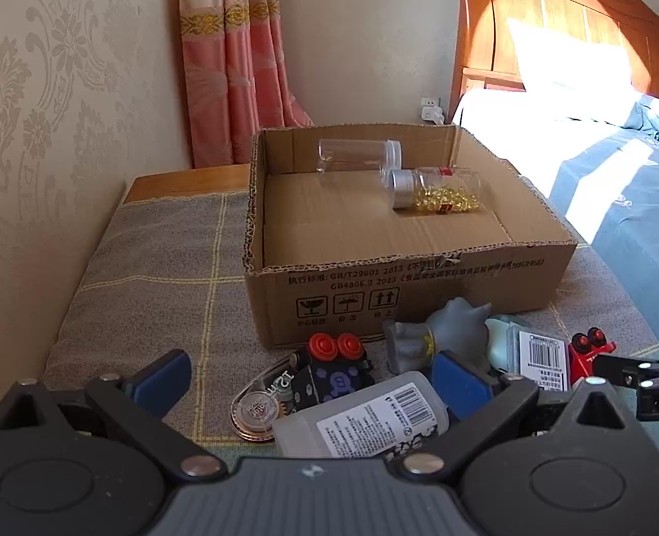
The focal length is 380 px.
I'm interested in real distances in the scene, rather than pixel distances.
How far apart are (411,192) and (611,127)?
1.334 meters

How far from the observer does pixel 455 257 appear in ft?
0.769

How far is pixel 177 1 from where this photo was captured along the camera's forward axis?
26.39 inches

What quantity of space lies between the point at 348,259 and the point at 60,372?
10.06 inches

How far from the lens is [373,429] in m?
0.165

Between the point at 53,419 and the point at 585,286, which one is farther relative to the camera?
the point at 585,286

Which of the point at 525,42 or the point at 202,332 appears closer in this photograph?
the point at 202,332

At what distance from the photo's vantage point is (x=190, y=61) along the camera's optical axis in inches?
28.15

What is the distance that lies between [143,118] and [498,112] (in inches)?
40.85

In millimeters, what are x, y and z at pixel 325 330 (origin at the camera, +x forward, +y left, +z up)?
(263, 3, -44)

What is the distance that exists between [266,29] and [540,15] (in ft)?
3.525

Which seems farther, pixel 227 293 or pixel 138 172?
pixel 138 172

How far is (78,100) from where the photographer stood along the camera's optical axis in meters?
0.315

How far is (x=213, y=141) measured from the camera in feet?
2.798

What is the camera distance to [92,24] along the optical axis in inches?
12.43

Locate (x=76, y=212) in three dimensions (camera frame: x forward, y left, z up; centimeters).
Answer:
(32.7, 26.1, 5.7)

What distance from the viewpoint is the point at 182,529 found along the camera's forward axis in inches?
1.59

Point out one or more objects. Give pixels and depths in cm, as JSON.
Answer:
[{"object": "frosted bottle", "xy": [362, 424], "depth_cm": 16.7}]
